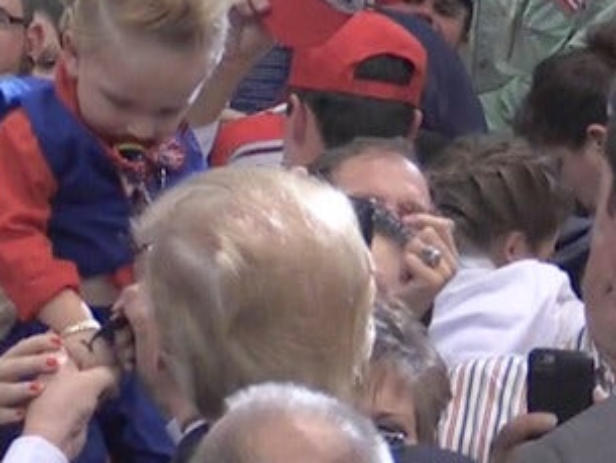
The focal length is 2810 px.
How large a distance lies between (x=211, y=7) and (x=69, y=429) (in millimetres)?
1106

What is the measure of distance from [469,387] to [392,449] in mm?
1347

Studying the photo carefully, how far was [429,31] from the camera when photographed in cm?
769

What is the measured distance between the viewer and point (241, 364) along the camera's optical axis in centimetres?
358

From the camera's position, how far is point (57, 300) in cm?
518

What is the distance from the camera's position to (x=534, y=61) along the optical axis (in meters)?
8.86

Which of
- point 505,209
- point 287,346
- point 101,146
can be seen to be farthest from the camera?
point 505,209

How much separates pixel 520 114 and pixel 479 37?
1.40 metres

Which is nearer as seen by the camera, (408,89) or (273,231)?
(273,231)

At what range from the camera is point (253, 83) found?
800 cm

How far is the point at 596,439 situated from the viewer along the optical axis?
3.63m

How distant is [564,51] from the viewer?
7640 millimetres

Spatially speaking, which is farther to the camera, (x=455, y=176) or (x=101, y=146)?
(x=455, y=176)

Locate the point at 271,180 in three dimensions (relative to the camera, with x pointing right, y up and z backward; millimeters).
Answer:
(-48, 67, -3748)

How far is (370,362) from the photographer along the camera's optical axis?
4.20 m

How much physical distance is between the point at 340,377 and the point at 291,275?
14cm

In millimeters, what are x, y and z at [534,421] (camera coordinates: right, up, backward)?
(331, -278, -4129)

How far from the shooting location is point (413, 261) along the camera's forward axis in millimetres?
5523

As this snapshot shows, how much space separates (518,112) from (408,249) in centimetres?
233

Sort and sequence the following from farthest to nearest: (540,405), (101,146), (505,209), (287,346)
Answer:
(505,209) > (101,146) > (540,405) > (287,346)

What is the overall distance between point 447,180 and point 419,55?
0.69m

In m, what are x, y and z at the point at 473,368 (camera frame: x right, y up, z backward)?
(0.30, -0.25, -5.20)
